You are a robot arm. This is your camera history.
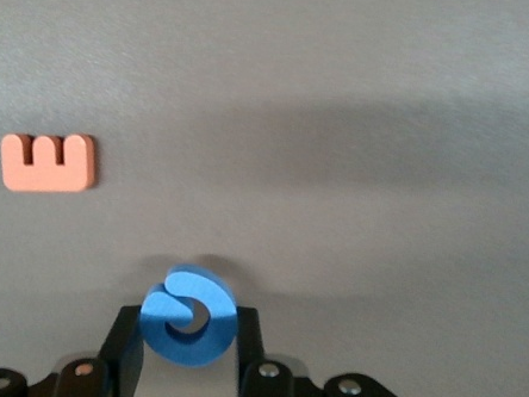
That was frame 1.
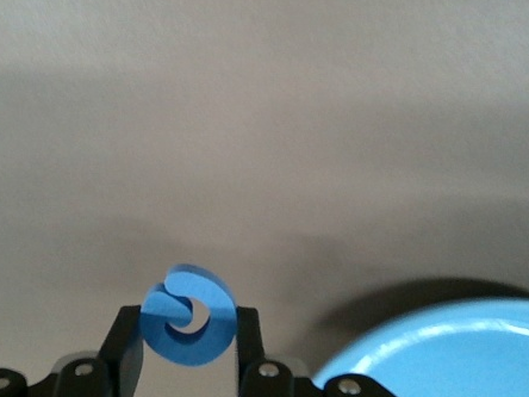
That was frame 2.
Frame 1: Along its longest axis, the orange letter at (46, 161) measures 34 millimeters.
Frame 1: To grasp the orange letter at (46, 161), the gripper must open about 20 millimeters.
